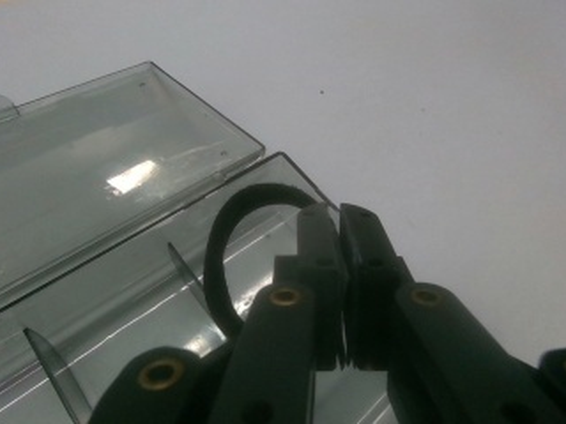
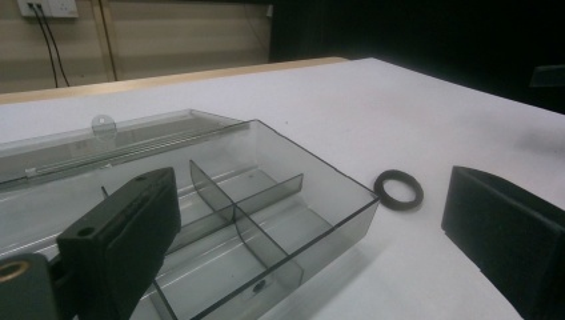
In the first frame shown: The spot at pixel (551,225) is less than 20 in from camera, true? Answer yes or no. yes
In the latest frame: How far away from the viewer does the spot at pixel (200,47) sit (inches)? 58.1 in
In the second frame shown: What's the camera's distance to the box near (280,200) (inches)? 8.4 in
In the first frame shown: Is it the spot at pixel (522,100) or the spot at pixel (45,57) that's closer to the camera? the spot at pixel (45,57)
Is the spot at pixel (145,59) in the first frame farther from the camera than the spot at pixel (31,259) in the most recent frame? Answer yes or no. yes
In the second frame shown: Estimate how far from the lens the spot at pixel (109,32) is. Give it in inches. 48.1 in
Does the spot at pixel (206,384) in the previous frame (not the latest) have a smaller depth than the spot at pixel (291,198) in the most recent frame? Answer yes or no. yes
